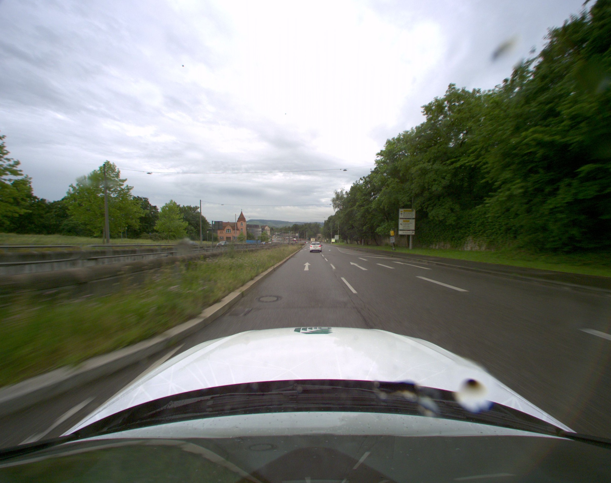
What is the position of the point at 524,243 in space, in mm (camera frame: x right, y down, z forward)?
(13966, 185, 14869)

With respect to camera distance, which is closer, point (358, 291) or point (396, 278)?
point (358, 291)

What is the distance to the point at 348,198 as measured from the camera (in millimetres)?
60915

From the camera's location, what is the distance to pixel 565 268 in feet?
32.9

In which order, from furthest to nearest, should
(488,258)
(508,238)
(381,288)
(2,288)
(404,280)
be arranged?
(508,238), (488,258), (404,280), (381,288), (2,288)

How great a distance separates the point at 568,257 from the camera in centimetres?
1189

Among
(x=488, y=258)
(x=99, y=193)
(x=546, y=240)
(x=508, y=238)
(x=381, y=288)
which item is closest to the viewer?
(x=381, y=288)

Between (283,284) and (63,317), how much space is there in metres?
5.44

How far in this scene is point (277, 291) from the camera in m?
6.90

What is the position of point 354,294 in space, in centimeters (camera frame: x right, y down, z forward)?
(124, 149, 638)

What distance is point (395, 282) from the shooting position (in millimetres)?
7991

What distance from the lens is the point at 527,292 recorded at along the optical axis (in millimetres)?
6487

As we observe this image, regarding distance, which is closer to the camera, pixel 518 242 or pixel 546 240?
pixel 546 240

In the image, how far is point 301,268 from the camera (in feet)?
41.5

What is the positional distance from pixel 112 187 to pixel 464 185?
2016 inches

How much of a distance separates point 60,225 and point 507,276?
8196 cm

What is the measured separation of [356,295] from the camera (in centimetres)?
632

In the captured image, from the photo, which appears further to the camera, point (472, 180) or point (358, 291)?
point (472, 180)

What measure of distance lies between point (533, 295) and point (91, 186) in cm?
4558

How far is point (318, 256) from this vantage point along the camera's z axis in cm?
2368

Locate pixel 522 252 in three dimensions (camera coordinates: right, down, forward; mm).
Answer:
(13596, 811, 14595)

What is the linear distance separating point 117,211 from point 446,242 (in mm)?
44300

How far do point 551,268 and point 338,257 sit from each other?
14.2 metres
